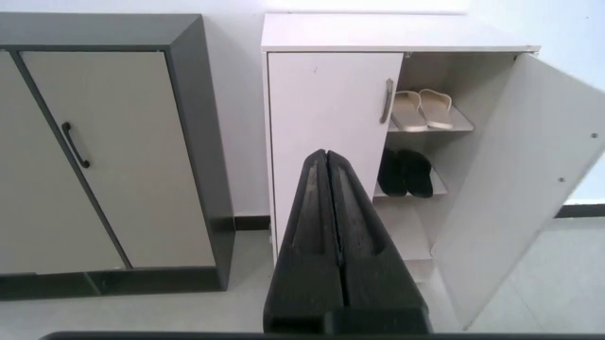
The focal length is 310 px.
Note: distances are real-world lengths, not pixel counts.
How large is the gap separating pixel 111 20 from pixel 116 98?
229 millimetres

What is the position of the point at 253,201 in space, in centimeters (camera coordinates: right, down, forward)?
(-16.8, 10.3, 116.6)

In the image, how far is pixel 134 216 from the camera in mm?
785

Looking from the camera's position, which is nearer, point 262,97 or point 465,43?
point 465,43

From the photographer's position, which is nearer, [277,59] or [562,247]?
[277,59]

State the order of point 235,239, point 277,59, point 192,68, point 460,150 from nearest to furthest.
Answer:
1. point 277,59
2. point 192,68
3. point 460,150
4. point 235,239

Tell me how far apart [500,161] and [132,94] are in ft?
2.547

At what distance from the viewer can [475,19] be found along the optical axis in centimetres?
81.8

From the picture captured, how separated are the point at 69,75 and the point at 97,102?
60 mm

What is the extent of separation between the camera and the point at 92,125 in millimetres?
621

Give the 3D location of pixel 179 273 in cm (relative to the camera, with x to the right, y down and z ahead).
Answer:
(-38.7, 32.3, 101.4)

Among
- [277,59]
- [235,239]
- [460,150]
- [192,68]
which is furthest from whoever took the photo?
[235,239]

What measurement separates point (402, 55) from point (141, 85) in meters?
0.480

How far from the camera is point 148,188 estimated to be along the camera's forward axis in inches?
28.73

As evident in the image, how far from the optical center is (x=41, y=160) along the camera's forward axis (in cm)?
66.7

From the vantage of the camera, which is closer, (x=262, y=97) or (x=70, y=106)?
(x=70, y=106)

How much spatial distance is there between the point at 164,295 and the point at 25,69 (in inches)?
29.42

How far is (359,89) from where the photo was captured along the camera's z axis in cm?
60.4

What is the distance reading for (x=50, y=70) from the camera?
1.810 ft

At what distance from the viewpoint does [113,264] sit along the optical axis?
90.4cm

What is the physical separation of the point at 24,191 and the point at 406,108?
927mm

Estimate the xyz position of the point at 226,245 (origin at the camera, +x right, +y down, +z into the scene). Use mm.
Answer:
(-239, 236, 1036)

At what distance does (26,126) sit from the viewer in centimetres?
61.6
